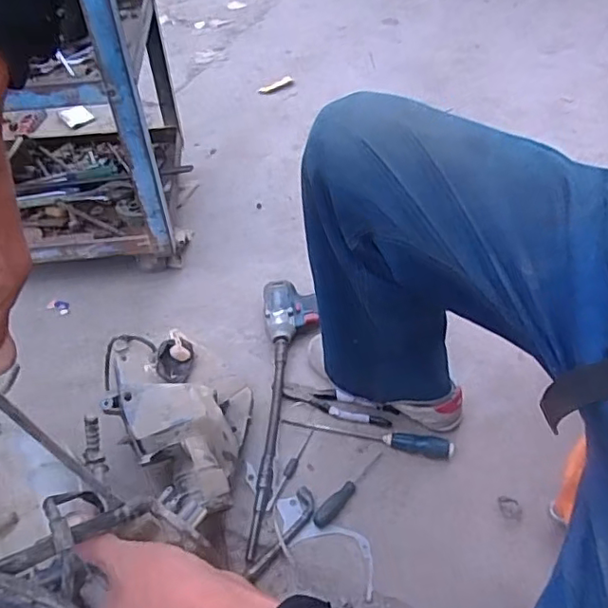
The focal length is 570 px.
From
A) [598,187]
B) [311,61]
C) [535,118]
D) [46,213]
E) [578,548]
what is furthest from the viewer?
[311,61]

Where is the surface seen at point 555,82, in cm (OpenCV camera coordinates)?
(67.0, -59.2, 153.8)

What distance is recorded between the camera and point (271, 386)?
3.044 feet

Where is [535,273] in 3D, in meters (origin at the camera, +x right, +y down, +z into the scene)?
(0.203, -0.027, 0.503)

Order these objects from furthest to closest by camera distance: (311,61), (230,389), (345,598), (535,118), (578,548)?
(311,61), (535,118), (230,389), (345,598), (578,548)

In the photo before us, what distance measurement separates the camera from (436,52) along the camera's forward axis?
5.499 ft

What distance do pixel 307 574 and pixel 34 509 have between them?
0.370 m

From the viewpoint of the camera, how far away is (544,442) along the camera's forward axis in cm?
84.7

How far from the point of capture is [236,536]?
763 mm

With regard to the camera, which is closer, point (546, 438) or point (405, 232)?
point (405, 232)

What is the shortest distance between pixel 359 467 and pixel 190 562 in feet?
1.675

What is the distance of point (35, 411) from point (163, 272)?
1.146 ft

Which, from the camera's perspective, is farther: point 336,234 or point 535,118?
point 535,118

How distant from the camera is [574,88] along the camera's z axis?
1.504 metres

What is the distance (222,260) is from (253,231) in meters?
0.100

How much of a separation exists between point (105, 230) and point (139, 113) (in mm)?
271

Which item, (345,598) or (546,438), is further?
(546,438)

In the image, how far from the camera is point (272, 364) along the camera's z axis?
952mm

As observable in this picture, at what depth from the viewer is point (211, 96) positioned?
5.039ft

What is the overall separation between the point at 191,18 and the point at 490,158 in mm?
1619

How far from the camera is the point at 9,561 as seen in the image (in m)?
0.327

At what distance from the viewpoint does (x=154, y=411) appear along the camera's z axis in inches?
29.15

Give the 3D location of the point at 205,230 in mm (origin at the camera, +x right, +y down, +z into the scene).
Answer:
(-204, -150, 1173)
